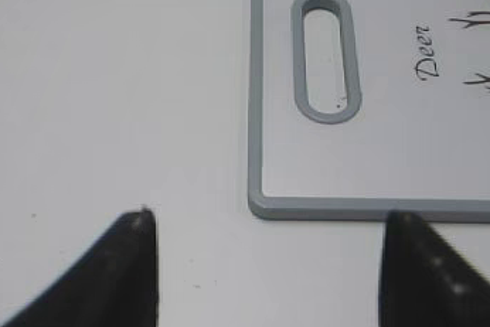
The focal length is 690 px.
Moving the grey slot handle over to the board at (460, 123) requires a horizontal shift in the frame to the right.
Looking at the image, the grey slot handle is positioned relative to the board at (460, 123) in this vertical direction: up.
